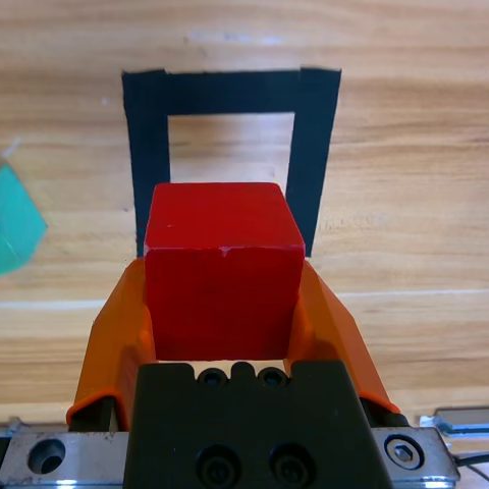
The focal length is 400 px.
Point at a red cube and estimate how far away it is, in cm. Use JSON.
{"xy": [224, 245], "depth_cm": 10.2}
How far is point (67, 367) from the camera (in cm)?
27.5
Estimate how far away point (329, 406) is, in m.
0.07
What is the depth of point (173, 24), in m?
0.17
